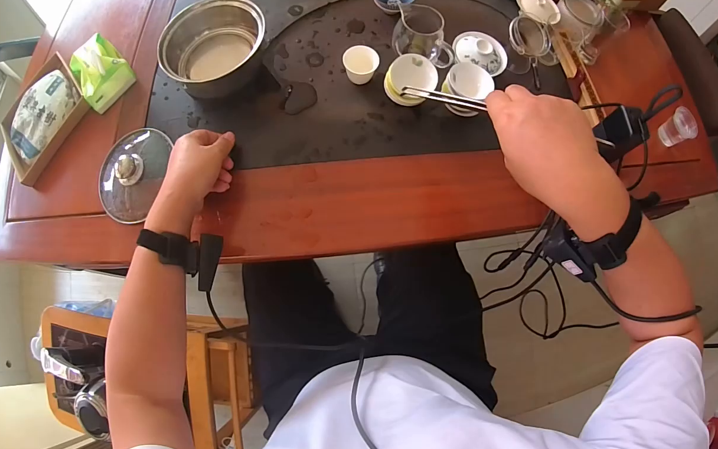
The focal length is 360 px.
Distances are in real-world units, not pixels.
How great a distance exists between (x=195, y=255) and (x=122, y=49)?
1.544ft

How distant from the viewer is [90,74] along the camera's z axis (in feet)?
1.52

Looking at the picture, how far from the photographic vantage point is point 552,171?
0.27 metres

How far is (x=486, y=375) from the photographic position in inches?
22.39

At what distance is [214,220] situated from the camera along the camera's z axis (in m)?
0.48

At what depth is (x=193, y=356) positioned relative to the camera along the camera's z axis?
1.834 feet

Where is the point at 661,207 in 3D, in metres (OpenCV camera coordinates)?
(0.638, -0.016, 0.573)

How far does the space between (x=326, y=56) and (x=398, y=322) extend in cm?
46.0

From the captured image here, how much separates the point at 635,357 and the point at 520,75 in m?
0.52

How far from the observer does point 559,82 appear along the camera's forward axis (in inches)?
22.09

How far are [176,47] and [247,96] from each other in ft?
0.47

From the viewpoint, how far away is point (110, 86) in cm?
47.1

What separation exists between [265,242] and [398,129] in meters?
0.25

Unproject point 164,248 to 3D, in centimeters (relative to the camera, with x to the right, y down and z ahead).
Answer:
(-21.4, 3.1, 35.9)

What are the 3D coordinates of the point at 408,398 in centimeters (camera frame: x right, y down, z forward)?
(5.3, 20.1, 38.0)

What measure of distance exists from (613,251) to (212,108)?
1.849ft

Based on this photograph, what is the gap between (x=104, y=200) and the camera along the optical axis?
18.88 inches

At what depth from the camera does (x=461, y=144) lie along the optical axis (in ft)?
1.72
